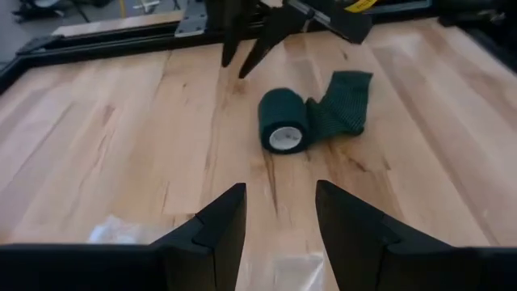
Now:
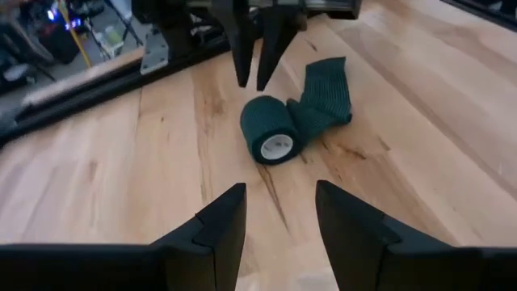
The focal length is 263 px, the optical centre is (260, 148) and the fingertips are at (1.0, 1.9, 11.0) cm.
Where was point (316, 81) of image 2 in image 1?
[339, 88]
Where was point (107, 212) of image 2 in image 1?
[112, 156]
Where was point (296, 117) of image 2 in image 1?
[311, 116]
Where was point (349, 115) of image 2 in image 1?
[361, 128]
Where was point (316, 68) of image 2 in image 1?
[342, 76]
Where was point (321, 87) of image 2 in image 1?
[342, 96]
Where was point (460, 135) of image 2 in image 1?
[458, 172]
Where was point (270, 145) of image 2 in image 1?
[279, 135]
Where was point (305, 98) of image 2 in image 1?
[325, 101]
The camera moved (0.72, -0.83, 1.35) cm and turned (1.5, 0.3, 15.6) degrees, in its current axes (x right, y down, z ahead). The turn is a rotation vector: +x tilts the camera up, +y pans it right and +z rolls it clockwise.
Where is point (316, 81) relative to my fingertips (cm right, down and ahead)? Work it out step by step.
Same point in image 1: (339, 88)
Lens distortion: small
With the camera's turn undone = (339, 88) rotated by (-1.5, -0.3, -15.6) degrees = (319, 77)
Disparity in y = 77 − 81 = -4 px, too small to triangulate
Depth by eye ≈ 30.5 cm
Right of the camera = (x − centre x) × depth ÷ focal length = (316 − 260) × 30.5 ÷ 263 = 6.5 cm
Down from the camera = (y − centre y) × depth ÷ focal length = (81 − 148) × 30.5 ÷ 263 = -7.8 cm
From the fingertips = (right, down, depth) − fingertips = (6.5, -7.8, 30.5) − (1.0, 1.9, 11.0) = (5.5, -9.7, 19.5) cm
If I closed now, would that point be between the fingertips? no
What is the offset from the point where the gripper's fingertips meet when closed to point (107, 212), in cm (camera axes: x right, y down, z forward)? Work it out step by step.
Same point in image 1: (112, 156)
Lens distortion: small, but the parallax is too slight for a reliable depth
Depth by eye ≈ 29.1 cm
Right of the camera ≈ -17.2 cm
Down from the camera ≈ 7.2 cm
From the fingertips = (right, down, depth) − fingertips = (-17.2, 7.2, 29.1) − (1.0, 1.9, 11.0) = (-18.2, 5.3, 18.1) cm
If I closed now, would that point be between the fingertips? no
